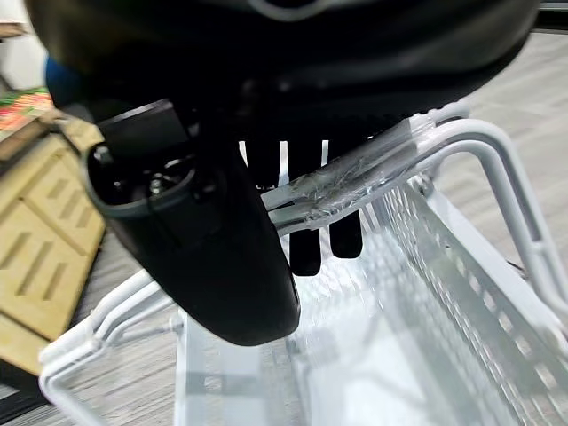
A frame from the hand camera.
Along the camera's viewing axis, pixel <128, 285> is 11.4 centimeters out.
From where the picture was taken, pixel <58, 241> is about 114.2 centimeters away.
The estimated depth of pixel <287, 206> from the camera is 10.0 centimeters.
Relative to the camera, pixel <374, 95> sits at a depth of 5.3 centimeters.
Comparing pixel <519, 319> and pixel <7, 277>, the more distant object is pixel <7, 277>.
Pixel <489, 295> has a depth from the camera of 19.6 centimeters.
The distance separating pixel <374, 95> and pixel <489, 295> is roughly 21.1 centimeters.
